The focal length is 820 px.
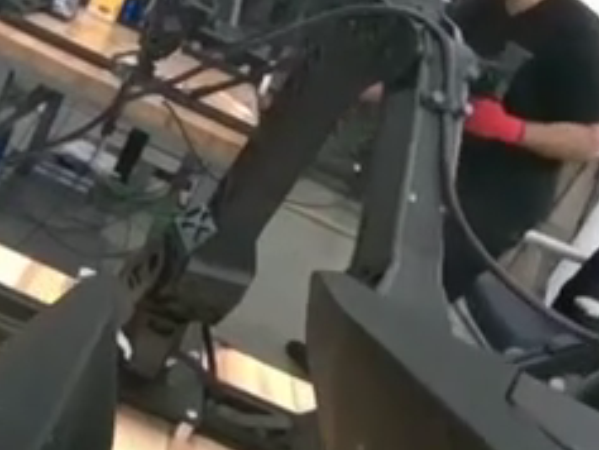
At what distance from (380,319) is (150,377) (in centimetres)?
65.3

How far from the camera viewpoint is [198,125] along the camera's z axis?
1892mm

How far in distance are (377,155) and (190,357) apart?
0.317 metres

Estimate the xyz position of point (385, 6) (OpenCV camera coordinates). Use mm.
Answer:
(53, -140, 533)

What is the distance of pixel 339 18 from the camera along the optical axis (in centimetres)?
55.3

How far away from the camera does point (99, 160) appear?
126.30 inches

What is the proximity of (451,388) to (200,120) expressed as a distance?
6.213 ft

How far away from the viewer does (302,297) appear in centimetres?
347.1

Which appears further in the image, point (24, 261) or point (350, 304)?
point (24, 261)

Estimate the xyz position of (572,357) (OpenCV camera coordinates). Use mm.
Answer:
(217, 106, 729)

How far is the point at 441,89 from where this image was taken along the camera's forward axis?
51.7 centimetres

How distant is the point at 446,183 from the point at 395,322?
0.423 metres

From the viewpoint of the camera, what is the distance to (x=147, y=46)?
2033mm

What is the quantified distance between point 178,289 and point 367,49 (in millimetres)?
248

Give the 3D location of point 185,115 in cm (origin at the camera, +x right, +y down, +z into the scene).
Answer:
(-27.2, -26.1, 192.2)

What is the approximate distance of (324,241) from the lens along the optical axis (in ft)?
14.161

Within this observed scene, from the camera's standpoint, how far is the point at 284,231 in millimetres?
4133

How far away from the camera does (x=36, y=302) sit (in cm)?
74.6

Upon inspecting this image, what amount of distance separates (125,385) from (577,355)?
375mm
